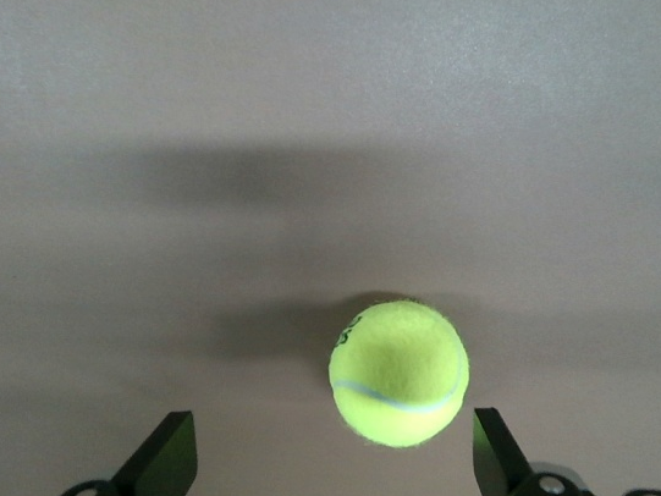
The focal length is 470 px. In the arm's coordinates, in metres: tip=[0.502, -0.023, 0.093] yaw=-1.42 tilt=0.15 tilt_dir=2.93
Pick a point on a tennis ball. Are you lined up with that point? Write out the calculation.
Tennis ball: at (398, 372)
Going straight down, the gripper lands at: (347, 344)
Error right in the image ≈ 0.023 m
Error up in the image ≈ -0.007 m
Image right, in the arm's axes = (cos(yaw), sin(yaw)) = (cos(-1.42), sin(-1.42)) = (0.150, -0.989)
Image up, in the arm's axes = (-sin(yaw), cos(yaw)) = (0.989, 0.150)
Move = error right × image right + error up × image up = 0.023 × (0.150, -0.989) + (-0.007) × (0.989, 0.150) = (-0.003, -0.024) m
Goal = tip + move = (0.502, -0.023) + (-0.003, -0.024) = (0.499, -0.047) m
Distance to move = √((-0.003)² + (-0.024)²) = 0.024 m
Lined up (within 0.02 m)? 0.024 ≥ 0.02, so no
